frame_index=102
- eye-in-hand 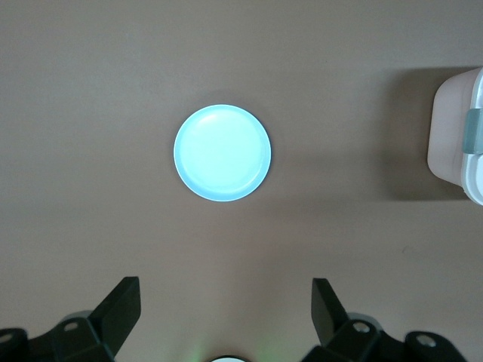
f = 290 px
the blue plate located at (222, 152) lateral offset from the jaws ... 3.3 cm left
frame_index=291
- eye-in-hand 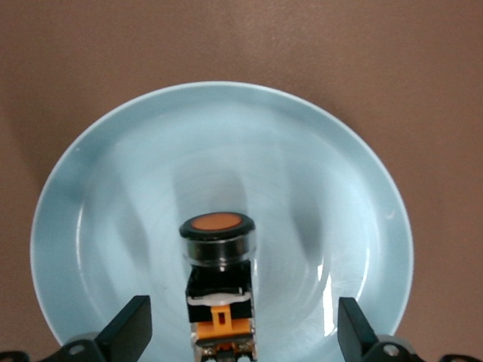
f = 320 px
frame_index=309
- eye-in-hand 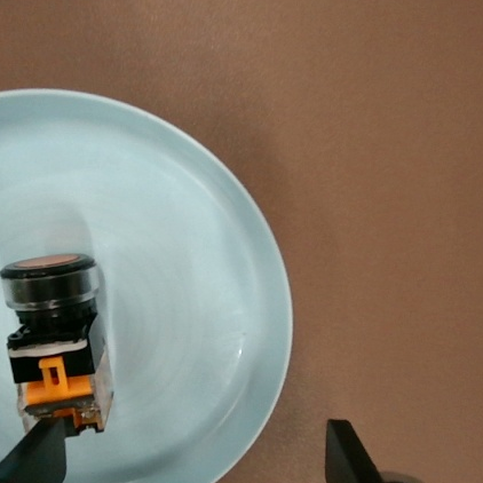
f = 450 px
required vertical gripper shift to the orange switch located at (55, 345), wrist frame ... 3.8 cm up
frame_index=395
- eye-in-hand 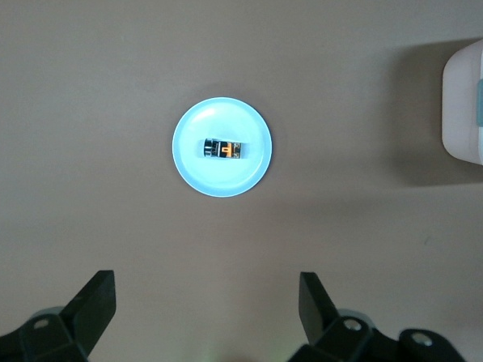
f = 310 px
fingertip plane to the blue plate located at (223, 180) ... 44.7 cm
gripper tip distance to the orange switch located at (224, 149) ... 41.3 cm
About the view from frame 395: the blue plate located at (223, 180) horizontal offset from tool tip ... 0.4 cm right
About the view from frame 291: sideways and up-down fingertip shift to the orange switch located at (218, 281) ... 1.0 cm left / 2.6 cm up
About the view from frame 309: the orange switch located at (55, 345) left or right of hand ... Left
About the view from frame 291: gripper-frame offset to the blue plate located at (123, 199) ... 6.1 cm left / 6.0 cm up / 0.1 cm forward
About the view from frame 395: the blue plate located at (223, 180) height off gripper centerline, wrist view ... 0.6 cm up
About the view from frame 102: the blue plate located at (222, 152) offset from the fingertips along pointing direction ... 41.8 cm
